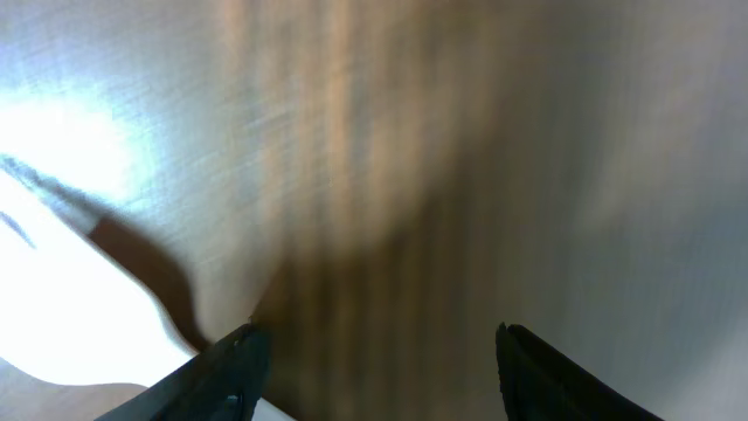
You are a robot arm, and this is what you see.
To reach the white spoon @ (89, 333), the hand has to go left.
